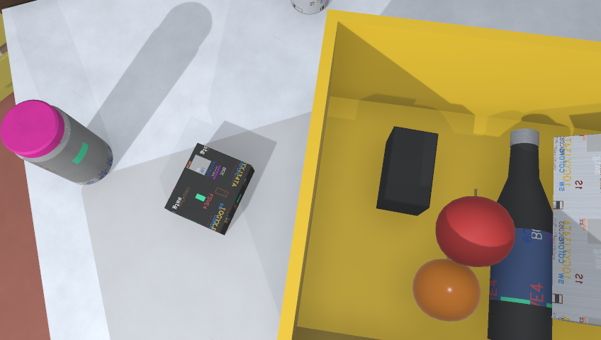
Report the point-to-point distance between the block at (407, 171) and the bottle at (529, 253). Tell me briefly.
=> Around 14.6 centimetres.
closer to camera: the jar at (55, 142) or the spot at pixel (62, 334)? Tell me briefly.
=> the jar at (55, 142)
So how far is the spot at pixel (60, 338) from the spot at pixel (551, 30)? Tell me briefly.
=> It comes to 70.7 centimetres.
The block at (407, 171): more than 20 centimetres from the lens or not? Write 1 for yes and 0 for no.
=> 1
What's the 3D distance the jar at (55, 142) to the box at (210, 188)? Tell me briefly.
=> Estimated: 16.3 centimetres.
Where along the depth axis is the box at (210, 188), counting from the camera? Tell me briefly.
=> About 52.3 centimetres from the camera.
